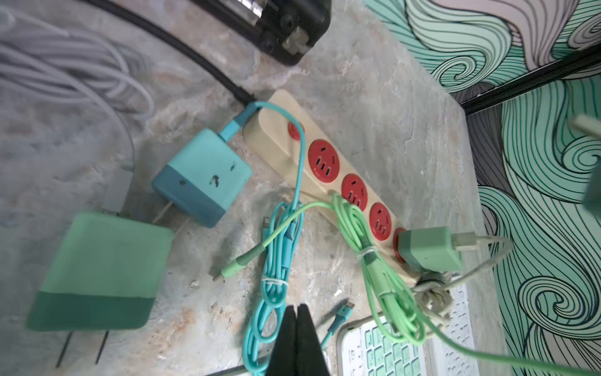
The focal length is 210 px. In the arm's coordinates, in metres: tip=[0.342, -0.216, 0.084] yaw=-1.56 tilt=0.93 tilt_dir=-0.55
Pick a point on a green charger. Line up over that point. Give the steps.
Green charger: pixel (98, 269)
Going straight down, the gripper lands at: (237, 291)
Offset right in the image ≈ -0.076 m
Offset up in the image ≈ 0.018 m
Image right, in the arm's axes = (cos(yaw), sin(yaw)) = (cos(-1.56), sin(-1.56)) = (0.011, -1.000)
Image up, in the arm's axes = (-sin(yaw), cos(yaw)) = (1.000, 0.011)
Move = offset right · image right + offset up · image up = -0.076 · (0.011, -1.000) + 0.018 · (1.000, 0.011) = (0.017, 0.076) m
Goal = tip + move = (0.342, -0.216) + (0.017, 0.076) = (0.359, -0.140) m
Length of the move = √(0.017² + 0.076²) = 0.078 m
Lined up already (within 0.02 m)? 0.078 ≥ 0.02, so no
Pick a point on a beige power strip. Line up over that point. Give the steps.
Beige power strip: pixel (276, 136)
Going straight down, the gripper lands at: (237, 291)
Offset right in the image ≈ 0.012 m
Offset up in the image ≈ 0.108 m
Image right, in the arm's axes = (cos(yaw), sin(yaw)) = (cos(-1.56), sin(-1.56)) = (0.011, -1.000)
Image up, in the arm's axes = (-sin(yaw), cos(yaw)) = (1.000, 0.011)
Move = offset right · image right + offset up · image up = 0.012 · (0.011, -1.000) + 0.108 · (1.000, 0.011) = (0.108, -0.011) m
Goal = tip + move = (0.342, -0.216) + (0.108, -0.011) = (0.450, -0.227) m
Length of the move = √(0.108² + (-0.011)²) = 0.109 m
Lined up already (within 0.02 m)? 0.109 ≥ 0.02, so no
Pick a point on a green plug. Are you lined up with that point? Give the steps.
Green plug: pixel (224, 271)
Going straight down, the gripper lands at: (237, 291)
Offset right in the image ≈ -0.013 m
Offset up in the image ≈ 0.014 m
Image right, in the arm's axes = (cos(yaw), sin(yaw)) = (cos(-1.56), sin(-1.56)) = (0.011, -1.000)
Image up, in the arm's axes = (-sin(yaw), cos(yaw)) = (1.000, 0.011)
Move = offset right · image right + offset up · image up = -0.013 · (0.011, -1.000) + 0.014 · (1.000, 0.011) = (0.014, 0.013) m
Goal = tip + move = (0.342, -0.216) + (0.014, 0.013) = (0.356, -0.203) m
Length of the move = √(0.014² + 0.013²) = 0.019 m
Lined up (within 0.02 m)? 0.019 < 0.02, so yes
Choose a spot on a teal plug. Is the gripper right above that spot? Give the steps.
Teal plug: pixel (345, 309)
Going straight down, the gripper lands at: (237, 291)
Offset right in the image ≈ 0.107 m
Offset up in the image ≈ -0.023 m
Image right, in the arm's axes = (cos(yaw), sin(yaw)) = (cos(-1.56), sin(-1.56)) = (0.011, -1.000)
Image up, in the arm's axes = (-sin(yaw), cos(yaw)) = (1.000, 0.011)
Move = offset right · image right + offset up · image up = 0.107 · (0.011, -1.000) + (-0.023) · (1.000, 0.011) = (-0.022, -0.107) m
Goal = tip + move = (0.342, -0.216) + (-0.022, -0.107) = (0.320, -0.323) m
Length of the move = √((-0.022)² + (-0.107)²) = 0.109 m
Lined up (within 0.02 m)? 0.109 ≥ 0.02, so no
